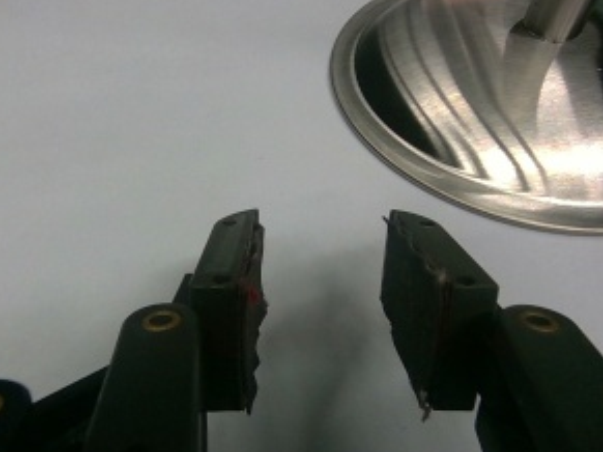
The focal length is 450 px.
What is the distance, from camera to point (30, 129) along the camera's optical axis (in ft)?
0.531

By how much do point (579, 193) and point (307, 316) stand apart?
0.300 feet

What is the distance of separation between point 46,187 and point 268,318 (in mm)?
89

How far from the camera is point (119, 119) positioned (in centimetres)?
16.5

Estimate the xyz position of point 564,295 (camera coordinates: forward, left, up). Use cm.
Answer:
(12.2, -7.0, -1.9)

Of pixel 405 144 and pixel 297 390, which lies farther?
pixel 405 144

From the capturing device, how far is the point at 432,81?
169 mm

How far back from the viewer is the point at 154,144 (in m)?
0.157

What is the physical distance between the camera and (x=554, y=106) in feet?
0.523

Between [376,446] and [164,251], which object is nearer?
[376,446]

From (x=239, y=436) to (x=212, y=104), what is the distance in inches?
4.60

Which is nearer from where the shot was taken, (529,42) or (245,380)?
(245,380)

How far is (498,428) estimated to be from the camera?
2.42 inches

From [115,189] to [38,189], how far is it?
2.6 cm

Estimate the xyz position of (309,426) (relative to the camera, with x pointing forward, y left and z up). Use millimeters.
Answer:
(103, -2, -46)

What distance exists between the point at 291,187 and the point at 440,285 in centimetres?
8.2

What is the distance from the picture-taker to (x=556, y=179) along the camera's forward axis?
14.2 centimetres

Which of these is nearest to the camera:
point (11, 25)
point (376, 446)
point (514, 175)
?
point (376, 446)

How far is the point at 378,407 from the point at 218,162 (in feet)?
0.300

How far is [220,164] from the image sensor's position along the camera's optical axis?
0.151 metres

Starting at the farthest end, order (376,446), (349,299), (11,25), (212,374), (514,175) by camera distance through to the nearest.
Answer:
(11,25), (514,175), (349,299), (376,446), (212,374)

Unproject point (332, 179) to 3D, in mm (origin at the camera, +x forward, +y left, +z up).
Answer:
(147, -10, 15)

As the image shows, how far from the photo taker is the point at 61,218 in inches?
5.43
